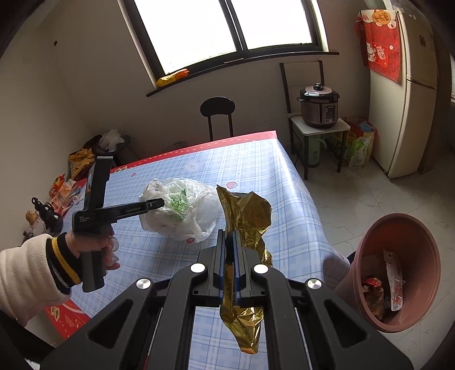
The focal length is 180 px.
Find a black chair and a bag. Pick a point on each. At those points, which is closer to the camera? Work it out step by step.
Black chair: at (217, 111), depth ≈ 99.0 cm
Bag: at (182, 211), depth ≈ 31.1 cm
Comparison: 31.1 < 99.0
Closer to the camera: bag
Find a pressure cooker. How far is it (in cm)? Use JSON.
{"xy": [318, 105], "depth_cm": 88.5}
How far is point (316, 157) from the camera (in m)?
1.309
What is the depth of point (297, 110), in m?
1.285
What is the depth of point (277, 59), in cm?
99.3
